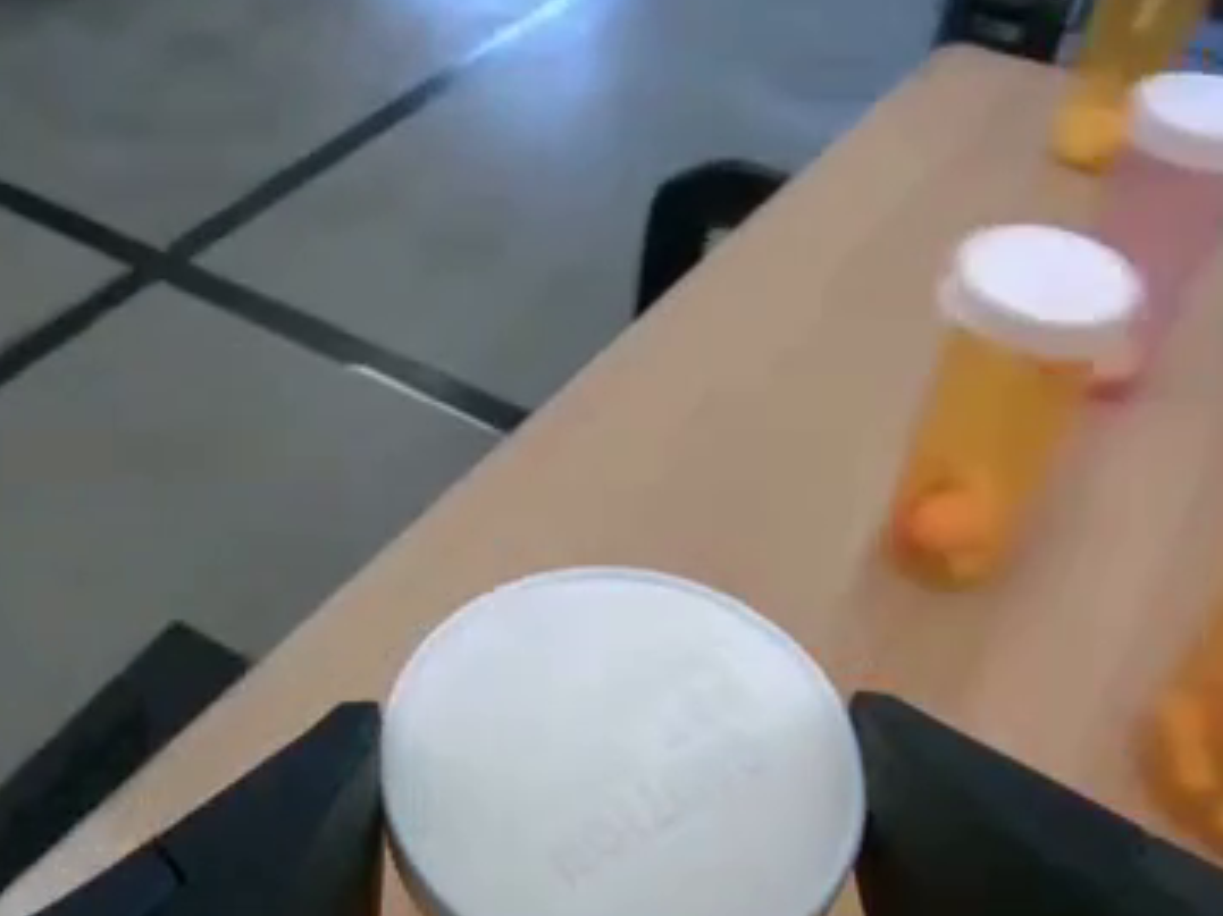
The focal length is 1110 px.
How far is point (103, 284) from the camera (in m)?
1.957
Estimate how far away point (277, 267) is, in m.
1.988
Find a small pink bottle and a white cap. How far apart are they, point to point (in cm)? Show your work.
Small pink bottle: pixel (1211, 120), depth ≈ 20.0 cm
White cap: pixel (618, 740), depth ≈ 10.0 cm
Gap in the image plane ≈ 15.4 cm
Depth gap = 20.0 − 10.0 = 10.0 cm
Straight-line distance = √(gap in the image plane² + depth gap²) = √(15.4² + 10.0²) = 18.4 cm
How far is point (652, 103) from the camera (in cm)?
241.5
